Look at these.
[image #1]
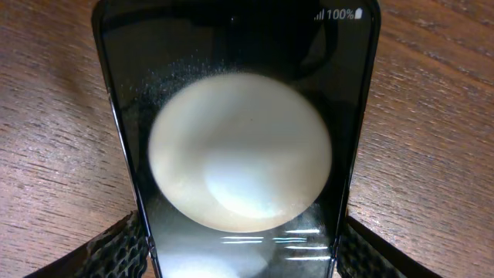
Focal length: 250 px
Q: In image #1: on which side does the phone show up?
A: left
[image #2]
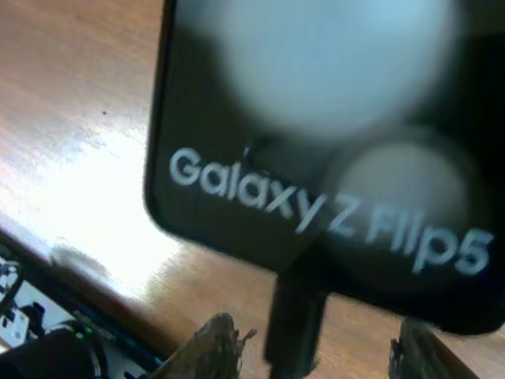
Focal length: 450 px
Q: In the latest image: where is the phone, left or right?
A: right
